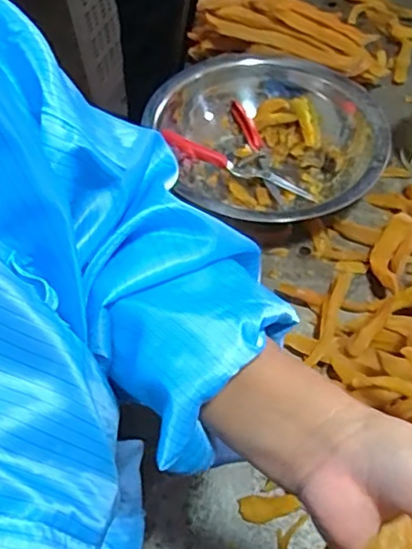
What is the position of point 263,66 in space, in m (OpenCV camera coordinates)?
(0.074, -0.264, 0.791)

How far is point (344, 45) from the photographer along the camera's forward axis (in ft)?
2.612

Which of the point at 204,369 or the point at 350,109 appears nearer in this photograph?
the point at 204,369

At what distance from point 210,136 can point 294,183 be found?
13.9 centimetres

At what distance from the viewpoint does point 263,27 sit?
79.8cm

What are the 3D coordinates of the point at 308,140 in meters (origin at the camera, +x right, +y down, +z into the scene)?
(0.130, -0.168, 0.781)

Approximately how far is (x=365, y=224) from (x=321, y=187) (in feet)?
0.230

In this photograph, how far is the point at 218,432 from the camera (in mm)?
306

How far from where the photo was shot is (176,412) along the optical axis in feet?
0.932

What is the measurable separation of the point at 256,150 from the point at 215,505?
43.3 cm

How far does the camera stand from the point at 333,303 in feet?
2.101

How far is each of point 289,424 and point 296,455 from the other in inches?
0.57

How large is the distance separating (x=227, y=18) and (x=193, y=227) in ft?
1.827

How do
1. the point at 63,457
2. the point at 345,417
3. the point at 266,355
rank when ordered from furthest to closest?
the point at 266,355 → the point at 345,417 → the point at 63,457

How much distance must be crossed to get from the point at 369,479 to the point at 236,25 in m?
0.676

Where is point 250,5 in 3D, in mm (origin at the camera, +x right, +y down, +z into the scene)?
(56, -340, 788)

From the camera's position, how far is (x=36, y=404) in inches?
9.39

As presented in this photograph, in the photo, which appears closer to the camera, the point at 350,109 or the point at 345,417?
the point at 345,417

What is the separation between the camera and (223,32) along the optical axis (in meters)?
0.804

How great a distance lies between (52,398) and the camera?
9.65 inches

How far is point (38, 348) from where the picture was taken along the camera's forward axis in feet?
0.779

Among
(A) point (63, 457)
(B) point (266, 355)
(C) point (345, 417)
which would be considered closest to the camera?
(A) point (63, 457)

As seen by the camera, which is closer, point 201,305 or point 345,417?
point 345,417
